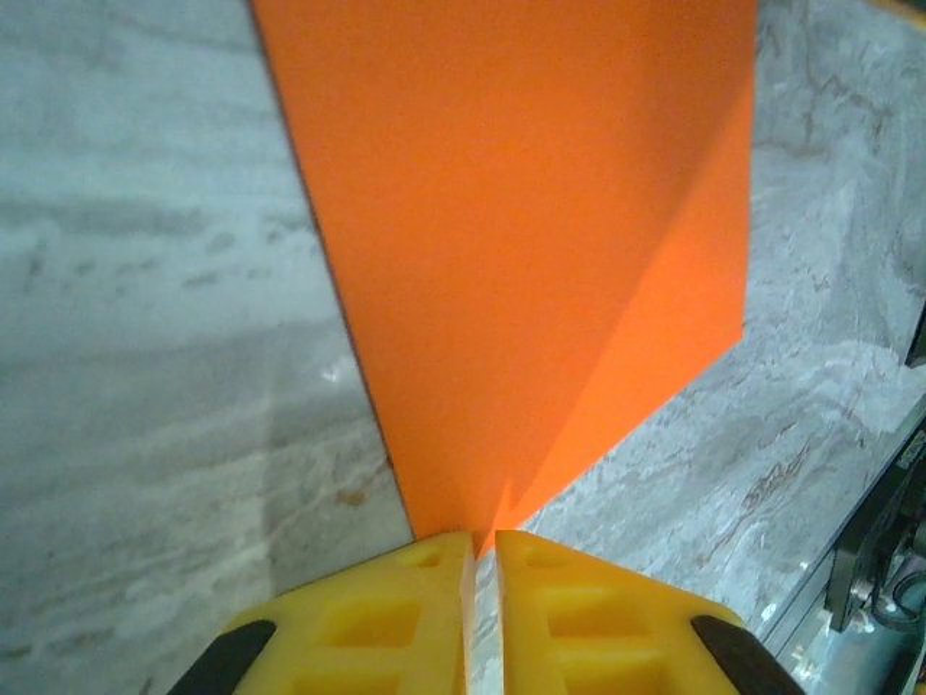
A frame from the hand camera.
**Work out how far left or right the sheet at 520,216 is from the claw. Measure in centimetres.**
Right: 0.6 centimeters

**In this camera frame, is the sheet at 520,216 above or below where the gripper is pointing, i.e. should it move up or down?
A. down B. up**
B

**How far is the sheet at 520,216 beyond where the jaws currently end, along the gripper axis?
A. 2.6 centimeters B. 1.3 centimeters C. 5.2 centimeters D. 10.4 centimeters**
B

